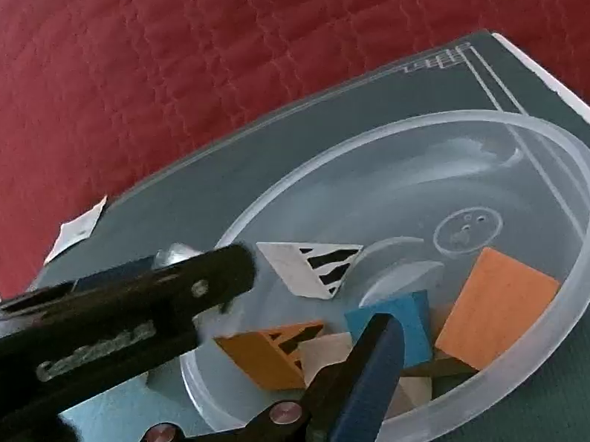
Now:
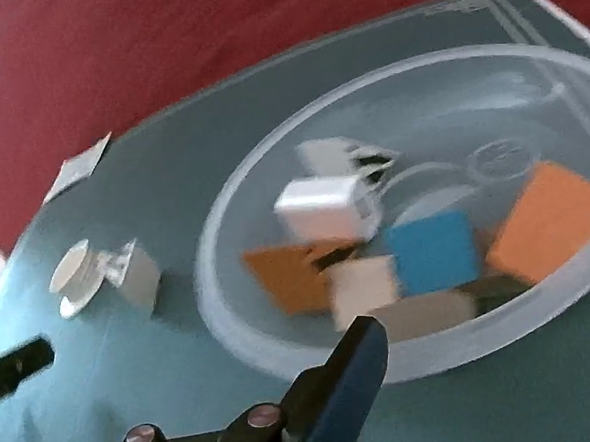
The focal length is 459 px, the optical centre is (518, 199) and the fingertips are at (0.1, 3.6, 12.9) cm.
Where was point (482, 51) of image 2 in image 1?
[448, 118]
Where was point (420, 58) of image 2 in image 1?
[391, 126]
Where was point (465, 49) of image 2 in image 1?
[432, 116]
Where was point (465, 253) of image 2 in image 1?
[420, 335]
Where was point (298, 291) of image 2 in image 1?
[270, 371]
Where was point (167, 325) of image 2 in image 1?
[158, 394]
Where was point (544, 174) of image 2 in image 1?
[488, 260]
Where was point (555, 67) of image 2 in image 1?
[516, 130]
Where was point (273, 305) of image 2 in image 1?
[249, 383]
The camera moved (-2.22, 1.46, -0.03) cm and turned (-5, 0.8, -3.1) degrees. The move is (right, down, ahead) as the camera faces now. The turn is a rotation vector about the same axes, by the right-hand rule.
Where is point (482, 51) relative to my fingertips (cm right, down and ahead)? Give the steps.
In image 1: (448, 118)
Lens distortion: small
Corrected for the turn = (448, 118) rotated by (5, -0.8, 3.1) degrees = (446, 72)
Shift in x = 446 - 482 = -36 px
Pixels from centre = 446 - 518 = -72 px
Depth = (focal length × move right - pixels from centre × move ahead) / shift = (459 × (-2.22) - (-72) × (-0.03)) / (-36) = (-1018.98 - 2.16) / (-36) = -1021.14 / (-36) = 28.4 cm
Right of the camera ≈ -2.3 cm
Down from the camera ≈ -9.5 cm
From the fingertips = (right, down, depth) - fingertips = (-2.3, -9.5, 28.4) - (0.1, 3.6, 12.9) = (-2.4, -13.1, 15.5) cm
Would the fingertips close on that exact spot? no
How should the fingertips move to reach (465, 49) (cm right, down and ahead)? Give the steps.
In image 1: (432, 116)
Lens distortion: small
Corrected for the turn = (432, 116) rotated by (5, -0.8, 3.1) degrees = (429, 69)
Shift in x = 429 - 465 = -36 px
Pixels from centre = 429 - 518 = -89 px
Depth = (focal length × move right - pixels from centre × move ahead) / shift = (459 × (-2.22) - (-89) × (-0.03)) / (-36) = (-1018.98 - 2.67) / (-36) = -1021.65 / (-36) = 28.4 cm
Right of the camera ≈ -3.4 cm
Down from the camera ≈ -9.6 cm
From the fingertips = (right, down, depth) - fingertips = (-3.4, -9.6, 28.4) - (0.1, 3.6, 12.9) = (-3.5, -13.2, 15.5) cm
Would the fingertips close on that exact spot? no
